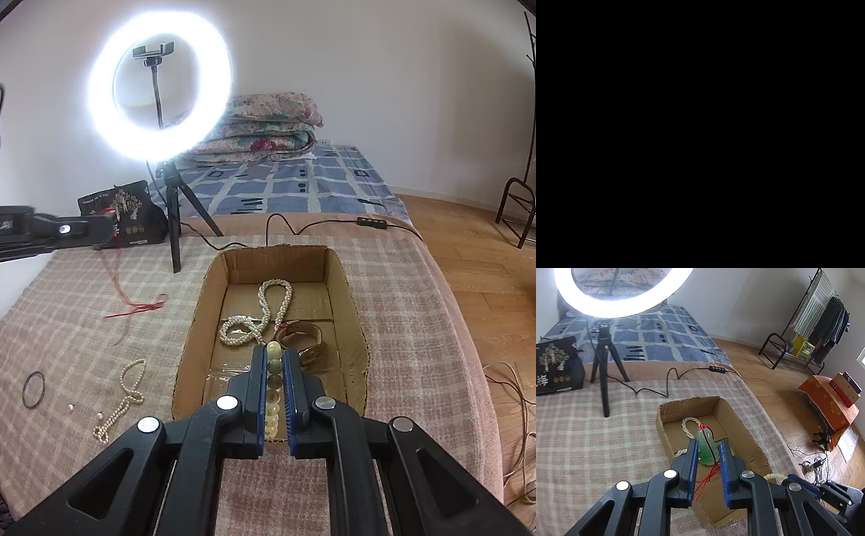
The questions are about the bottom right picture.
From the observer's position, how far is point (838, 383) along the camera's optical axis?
125.8 centimetres

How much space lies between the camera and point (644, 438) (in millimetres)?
314

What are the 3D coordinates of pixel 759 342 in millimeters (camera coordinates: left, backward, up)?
(-833, -2010, 858)

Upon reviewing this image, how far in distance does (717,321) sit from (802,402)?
131.0cm

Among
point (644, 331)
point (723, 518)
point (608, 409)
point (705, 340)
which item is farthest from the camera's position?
point (705, 340)

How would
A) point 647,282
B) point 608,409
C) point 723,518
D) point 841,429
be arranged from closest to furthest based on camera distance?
point 647,282 → point 723,518 → point 608,409 → point 841,429

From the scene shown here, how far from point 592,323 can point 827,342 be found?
2.671m

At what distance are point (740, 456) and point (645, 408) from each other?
0.257 m

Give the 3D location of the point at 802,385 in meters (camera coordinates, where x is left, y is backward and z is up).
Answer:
(-1.105, -1.421, 0.182)

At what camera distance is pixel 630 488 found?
2.56 inches

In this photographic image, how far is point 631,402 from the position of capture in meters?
0.365

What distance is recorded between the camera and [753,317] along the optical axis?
165.7 cm

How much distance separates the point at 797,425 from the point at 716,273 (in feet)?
5.217

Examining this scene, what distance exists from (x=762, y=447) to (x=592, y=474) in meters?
0.413

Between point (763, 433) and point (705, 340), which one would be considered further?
point (705, 340)

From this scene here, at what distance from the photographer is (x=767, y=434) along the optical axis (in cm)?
42.8

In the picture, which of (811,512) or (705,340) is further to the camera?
(705,340)

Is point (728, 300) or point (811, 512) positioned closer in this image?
point (811, 512)

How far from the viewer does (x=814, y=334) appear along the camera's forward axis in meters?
1.731

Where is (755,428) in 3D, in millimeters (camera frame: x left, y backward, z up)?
(-160, -431, -78)

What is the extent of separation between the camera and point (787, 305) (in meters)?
1.591

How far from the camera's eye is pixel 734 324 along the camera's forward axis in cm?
167.7

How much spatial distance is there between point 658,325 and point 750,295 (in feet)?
4.169
